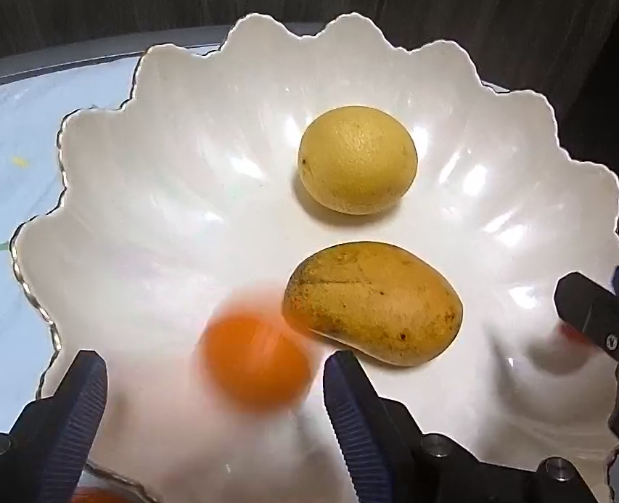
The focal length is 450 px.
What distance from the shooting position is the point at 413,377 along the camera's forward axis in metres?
0.196

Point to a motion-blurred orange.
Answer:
(257, 361)

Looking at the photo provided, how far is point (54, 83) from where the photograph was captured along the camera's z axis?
27.2 centimetres

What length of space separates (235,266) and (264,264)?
14mm

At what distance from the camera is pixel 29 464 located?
0.210 feet

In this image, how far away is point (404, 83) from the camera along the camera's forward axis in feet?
0.841

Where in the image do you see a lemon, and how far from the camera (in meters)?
[357, 159], 0.200 meters

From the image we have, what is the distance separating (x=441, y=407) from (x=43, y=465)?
6.66 inches

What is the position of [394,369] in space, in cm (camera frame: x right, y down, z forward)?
(4.0, 5.3, 19.7)

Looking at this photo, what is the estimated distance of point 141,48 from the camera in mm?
408

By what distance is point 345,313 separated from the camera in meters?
0.179

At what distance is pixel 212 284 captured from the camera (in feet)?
0.668

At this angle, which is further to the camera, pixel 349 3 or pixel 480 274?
pixel 349 3

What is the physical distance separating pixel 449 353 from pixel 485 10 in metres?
0.503

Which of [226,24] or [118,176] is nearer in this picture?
[118,176]

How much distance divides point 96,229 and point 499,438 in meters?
0.201

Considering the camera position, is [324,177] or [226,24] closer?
[324,177]

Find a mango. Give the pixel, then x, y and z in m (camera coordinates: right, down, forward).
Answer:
[373, 313], at (0.026, 0.024, 0.176)

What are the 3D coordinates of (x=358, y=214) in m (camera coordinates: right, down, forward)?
(0.025, -0.018, 0.222)

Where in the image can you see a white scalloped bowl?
(146,216)

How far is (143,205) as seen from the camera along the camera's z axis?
7.68 inches
